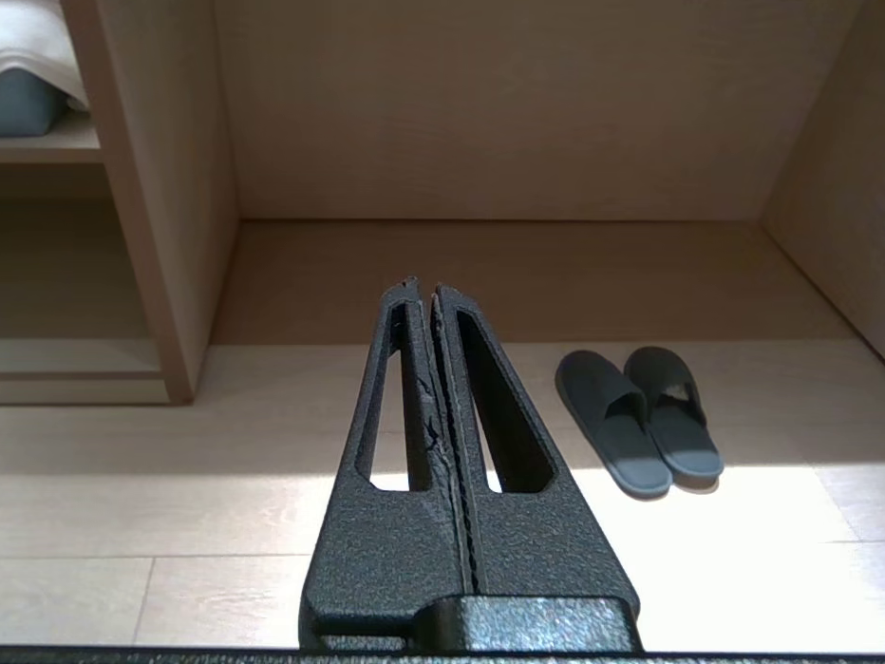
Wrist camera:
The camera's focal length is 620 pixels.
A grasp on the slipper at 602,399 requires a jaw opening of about 0.103m.
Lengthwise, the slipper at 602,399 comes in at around 0.260m.
